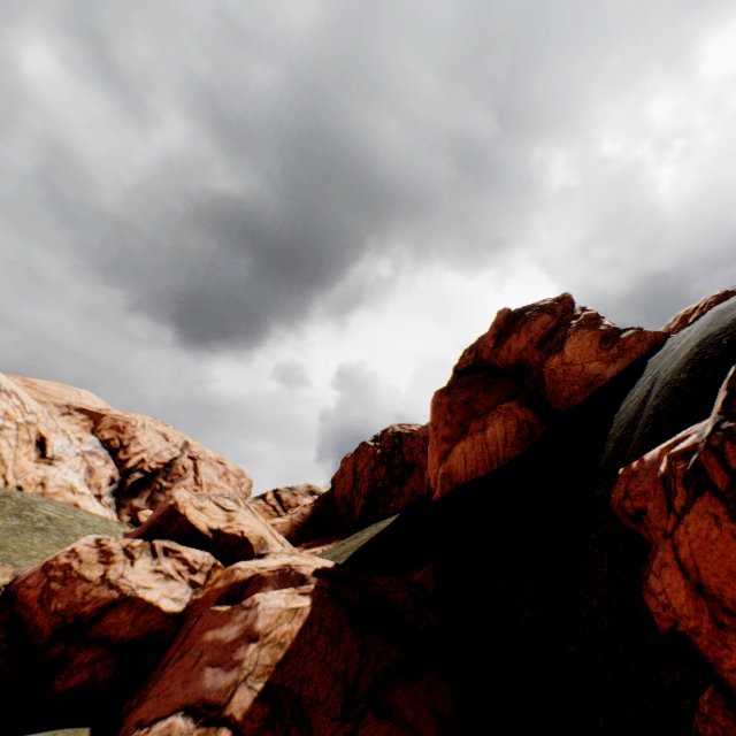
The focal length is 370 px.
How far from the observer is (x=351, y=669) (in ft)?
26.8

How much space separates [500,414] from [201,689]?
14.4 m

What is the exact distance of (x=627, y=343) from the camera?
13.3 m

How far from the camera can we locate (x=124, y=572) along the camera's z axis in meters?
12.8

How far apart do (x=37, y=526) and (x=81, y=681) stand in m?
21.2

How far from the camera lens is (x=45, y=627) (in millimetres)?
11289

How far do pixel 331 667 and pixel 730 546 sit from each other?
25.7 feet

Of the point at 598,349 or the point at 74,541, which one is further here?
the point at 74,541

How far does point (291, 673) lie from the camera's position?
7918 millimetres

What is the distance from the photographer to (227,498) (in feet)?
69.8

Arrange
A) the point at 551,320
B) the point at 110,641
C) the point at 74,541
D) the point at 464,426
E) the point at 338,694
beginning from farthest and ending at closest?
the point at 74,541 > the point at 464,426 > the point at 551,320 > the point at 110,641 > the point at 338,694

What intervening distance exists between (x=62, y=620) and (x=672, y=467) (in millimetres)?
16137

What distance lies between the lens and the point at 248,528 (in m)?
17.9

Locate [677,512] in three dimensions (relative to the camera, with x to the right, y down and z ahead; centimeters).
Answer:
(400, 186, 475)

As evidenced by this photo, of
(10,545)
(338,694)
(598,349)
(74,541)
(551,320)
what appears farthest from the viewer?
(74,541)

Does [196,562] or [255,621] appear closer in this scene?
[255,621]

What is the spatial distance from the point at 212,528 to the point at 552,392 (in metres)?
16.6

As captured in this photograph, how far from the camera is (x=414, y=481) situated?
34.6 meters

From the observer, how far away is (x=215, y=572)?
46.4 ft

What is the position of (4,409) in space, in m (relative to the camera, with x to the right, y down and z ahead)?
(-34.90, 4.02, 35.28)

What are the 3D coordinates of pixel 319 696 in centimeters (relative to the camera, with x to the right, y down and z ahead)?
(-101, 676, 758)

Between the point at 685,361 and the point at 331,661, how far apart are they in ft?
32.2

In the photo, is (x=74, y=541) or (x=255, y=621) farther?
(x=74, y=541)
